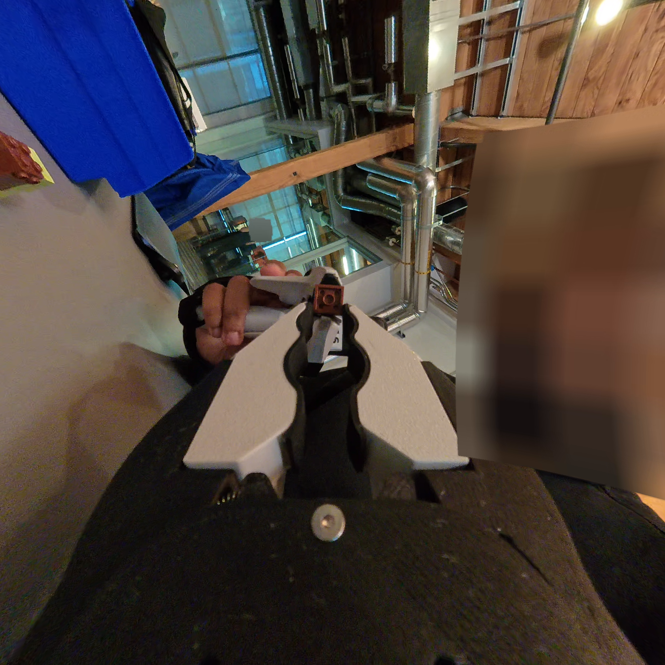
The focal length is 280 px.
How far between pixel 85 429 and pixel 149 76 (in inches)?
9.95

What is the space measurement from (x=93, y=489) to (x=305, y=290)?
0.150 meters

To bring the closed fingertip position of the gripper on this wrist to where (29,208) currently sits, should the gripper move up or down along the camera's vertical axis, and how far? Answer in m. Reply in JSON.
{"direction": "up", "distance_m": 0.061}

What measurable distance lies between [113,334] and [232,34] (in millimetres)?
7215

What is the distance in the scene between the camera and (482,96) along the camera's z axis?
2.637 meters

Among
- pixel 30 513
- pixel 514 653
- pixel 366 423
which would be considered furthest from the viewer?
pixel 30 513

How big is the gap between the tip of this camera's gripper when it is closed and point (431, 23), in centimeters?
284.6

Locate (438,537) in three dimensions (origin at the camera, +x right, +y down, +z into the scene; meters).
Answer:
(0.018, 0.036, 0.048)

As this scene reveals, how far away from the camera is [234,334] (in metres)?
0.223

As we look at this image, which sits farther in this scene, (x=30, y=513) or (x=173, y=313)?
(x=173, y=313)

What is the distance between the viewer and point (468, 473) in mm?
62

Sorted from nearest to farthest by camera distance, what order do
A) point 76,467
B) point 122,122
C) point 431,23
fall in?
1. point 76,467
2. point 122,122
3. point 431,23

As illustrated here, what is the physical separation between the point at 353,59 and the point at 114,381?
481.2 cm

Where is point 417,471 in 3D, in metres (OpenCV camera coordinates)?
(0.019, 0.032, 0.064)

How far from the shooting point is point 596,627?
42 millimetres

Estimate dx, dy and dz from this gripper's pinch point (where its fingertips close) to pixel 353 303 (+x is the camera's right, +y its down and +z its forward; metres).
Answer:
(0.267, -0.344, 3.343)

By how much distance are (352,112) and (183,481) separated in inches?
177.14

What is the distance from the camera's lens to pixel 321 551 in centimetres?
4.7

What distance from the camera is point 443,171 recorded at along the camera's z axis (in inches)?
126.18

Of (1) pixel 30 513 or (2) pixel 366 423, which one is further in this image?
(1) pixel 30 513

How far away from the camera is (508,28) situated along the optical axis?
224.4cm

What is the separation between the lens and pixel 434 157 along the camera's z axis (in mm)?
2586

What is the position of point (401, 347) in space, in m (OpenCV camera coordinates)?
(0.025, 0.005, 0.101)

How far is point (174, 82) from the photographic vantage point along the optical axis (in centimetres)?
110.9

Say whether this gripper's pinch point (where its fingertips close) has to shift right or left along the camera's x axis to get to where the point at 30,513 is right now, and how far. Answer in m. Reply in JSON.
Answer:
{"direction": "left", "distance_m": 0.104}

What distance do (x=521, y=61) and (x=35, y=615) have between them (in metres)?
3.538

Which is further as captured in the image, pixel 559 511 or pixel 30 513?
pixel 30 513
